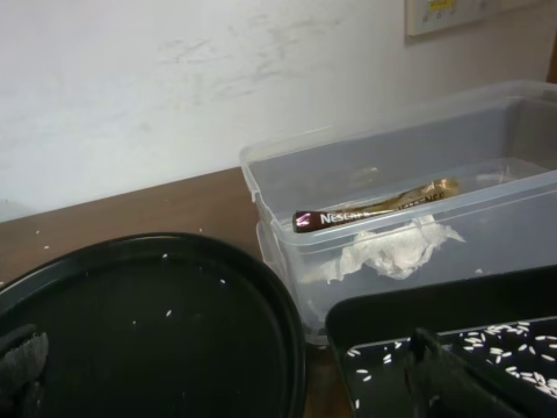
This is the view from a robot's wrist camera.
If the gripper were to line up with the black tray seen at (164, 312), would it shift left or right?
left

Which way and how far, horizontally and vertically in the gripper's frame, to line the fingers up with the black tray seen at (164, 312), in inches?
2.3 in to the left and 6.6 in down

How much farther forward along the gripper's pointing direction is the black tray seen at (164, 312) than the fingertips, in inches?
8.4 in

